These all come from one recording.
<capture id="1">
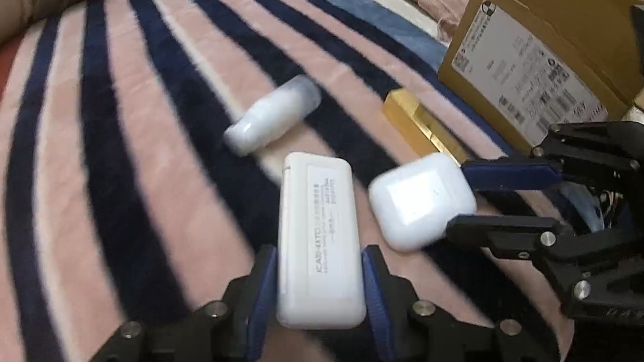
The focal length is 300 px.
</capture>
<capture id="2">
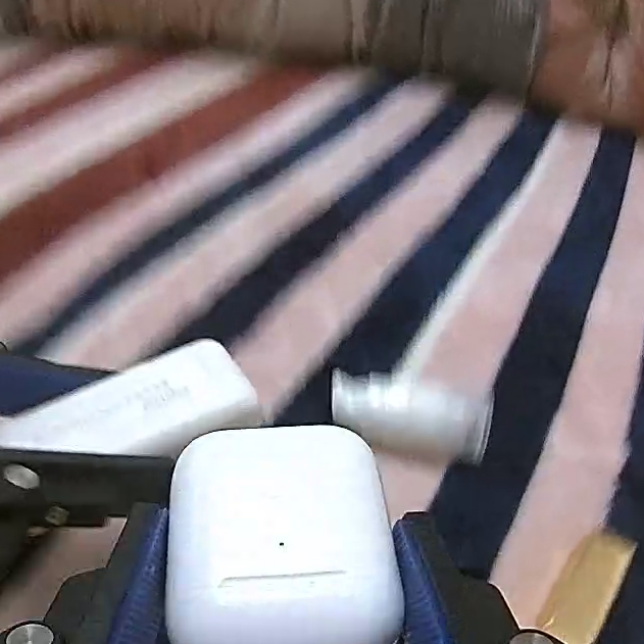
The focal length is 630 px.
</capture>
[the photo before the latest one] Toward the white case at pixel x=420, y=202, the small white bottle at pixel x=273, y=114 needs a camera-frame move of 7.4cm right, 4.6cm down and 1.8cm back.
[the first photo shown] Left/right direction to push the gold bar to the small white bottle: left.
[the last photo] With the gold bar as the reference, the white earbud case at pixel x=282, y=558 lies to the left in the picture.
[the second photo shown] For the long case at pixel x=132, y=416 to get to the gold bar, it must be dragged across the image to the right.
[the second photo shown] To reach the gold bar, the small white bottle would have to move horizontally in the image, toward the right.
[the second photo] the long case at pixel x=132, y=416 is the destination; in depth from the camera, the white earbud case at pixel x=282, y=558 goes farther
